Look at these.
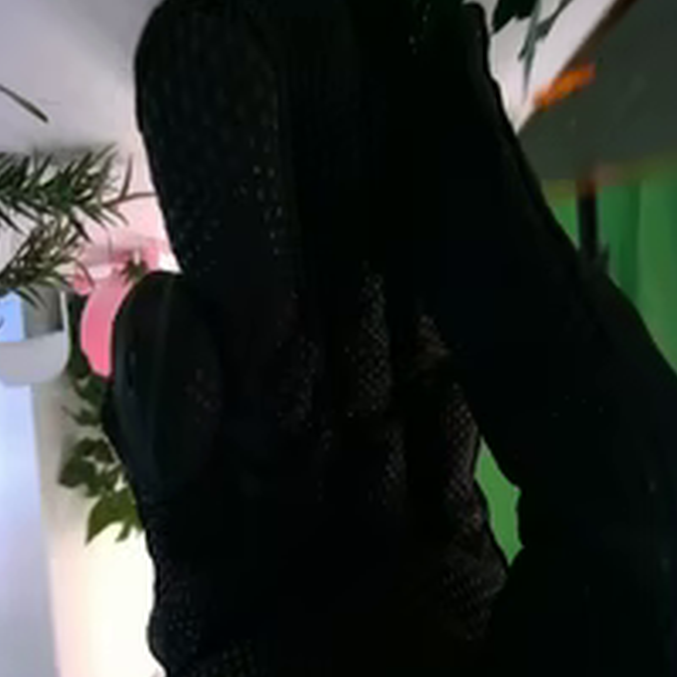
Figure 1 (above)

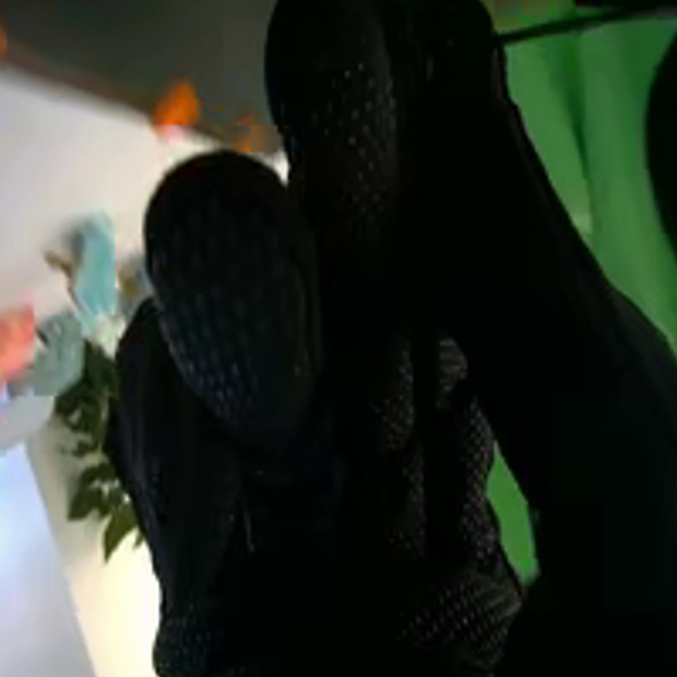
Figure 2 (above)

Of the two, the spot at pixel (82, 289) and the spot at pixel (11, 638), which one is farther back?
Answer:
spot at pixel (11, 638)
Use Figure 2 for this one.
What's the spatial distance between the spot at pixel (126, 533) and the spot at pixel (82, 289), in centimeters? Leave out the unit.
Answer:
342
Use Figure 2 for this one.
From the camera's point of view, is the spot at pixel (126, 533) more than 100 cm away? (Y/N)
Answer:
Y
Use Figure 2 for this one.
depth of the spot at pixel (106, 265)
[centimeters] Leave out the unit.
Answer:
19
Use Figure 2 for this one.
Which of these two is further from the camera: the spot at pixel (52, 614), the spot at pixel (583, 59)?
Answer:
spot at pixel (52, 614)
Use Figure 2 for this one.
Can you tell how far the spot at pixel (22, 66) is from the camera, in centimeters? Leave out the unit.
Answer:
9
